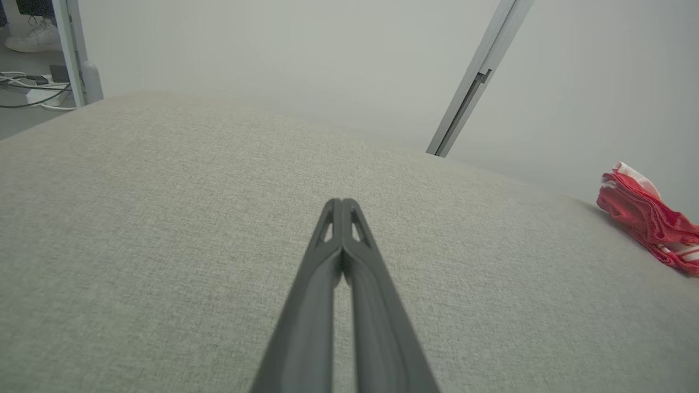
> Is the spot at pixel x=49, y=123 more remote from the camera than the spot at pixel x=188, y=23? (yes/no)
No.
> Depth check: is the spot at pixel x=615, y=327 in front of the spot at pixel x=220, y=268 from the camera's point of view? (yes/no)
No.
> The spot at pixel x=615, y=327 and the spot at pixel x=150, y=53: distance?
About 101.4 cm.
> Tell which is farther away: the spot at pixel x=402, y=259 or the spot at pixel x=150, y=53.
The spot at pixel x=150, y=53.
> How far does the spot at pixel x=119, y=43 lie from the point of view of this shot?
About 67.9 cm.
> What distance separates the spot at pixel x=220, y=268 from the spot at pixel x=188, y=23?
About 71.3 cm.
